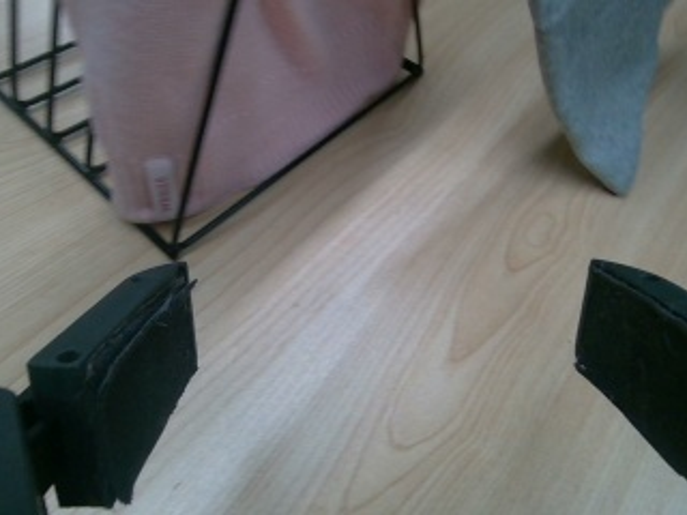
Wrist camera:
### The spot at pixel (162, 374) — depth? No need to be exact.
8 centimetres

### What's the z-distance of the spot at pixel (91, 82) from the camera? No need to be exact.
15 centimetres

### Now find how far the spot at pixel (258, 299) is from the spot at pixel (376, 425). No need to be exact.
7 centimetres

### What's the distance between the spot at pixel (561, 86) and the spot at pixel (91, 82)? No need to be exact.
20 centimetres

